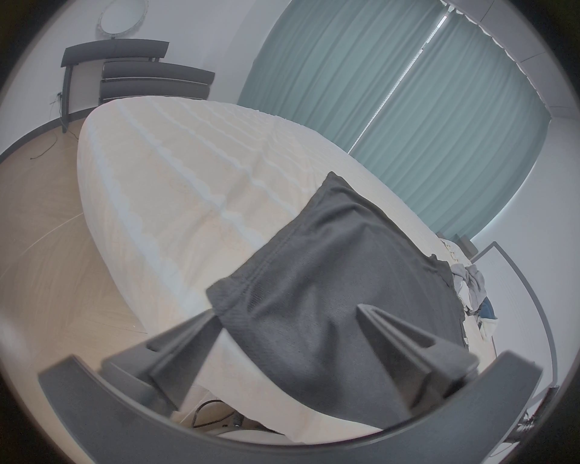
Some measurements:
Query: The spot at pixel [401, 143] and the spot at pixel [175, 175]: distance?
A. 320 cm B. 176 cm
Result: B. 176 cm
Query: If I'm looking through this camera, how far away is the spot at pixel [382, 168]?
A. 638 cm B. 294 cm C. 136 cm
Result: C. 136 cm
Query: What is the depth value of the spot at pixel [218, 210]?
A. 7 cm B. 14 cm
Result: B. 14 cm
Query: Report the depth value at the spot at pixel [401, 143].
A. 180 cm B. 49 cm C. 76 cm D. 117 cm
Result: D. 117 cm
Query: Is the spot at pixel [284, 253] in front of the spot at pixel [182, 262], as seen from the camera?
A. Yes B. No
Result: B. No
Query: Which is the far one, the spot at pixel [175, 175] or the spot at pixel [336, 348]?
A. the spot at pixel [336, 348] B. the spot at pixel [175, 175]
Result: B. the spot at pixel [175, 175]
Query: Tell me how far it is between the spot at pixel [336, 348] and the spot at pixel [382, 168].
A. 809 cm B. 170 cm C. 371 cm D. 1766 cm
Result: B. 170 cm
